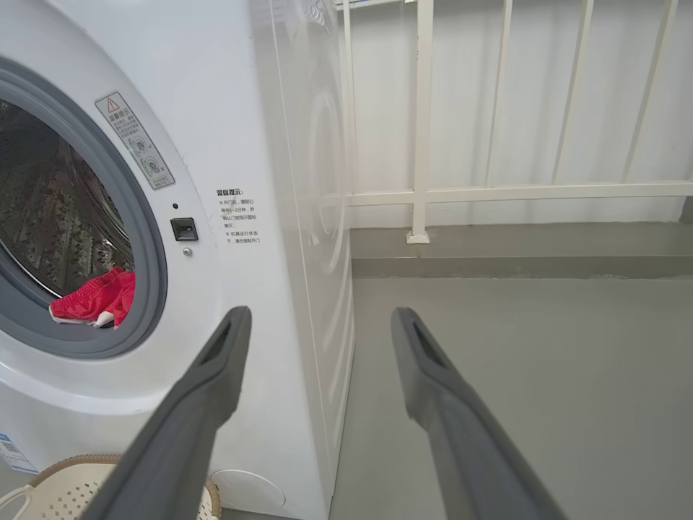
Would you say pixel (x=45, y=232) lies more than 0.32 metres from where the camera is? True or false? True
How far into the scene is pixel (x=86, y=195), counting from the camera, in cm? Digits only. 70.0
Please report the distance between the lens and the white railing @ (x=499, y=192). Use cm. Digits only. 119.9
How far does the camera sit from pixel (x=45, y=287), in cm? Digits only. 47.8
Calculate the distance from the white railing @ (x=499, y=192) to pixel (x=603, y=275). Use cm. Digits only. 39.2
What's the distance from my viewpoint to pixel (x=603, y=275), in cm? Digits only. 111.7
